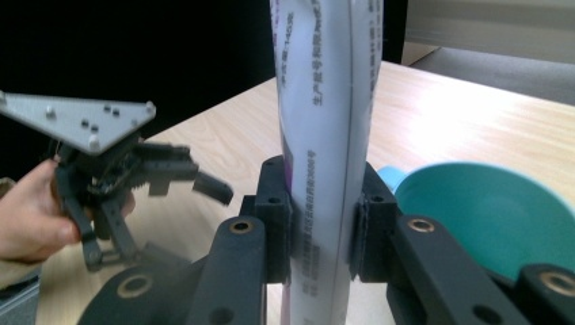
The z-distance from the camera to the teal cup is 18.2cm.
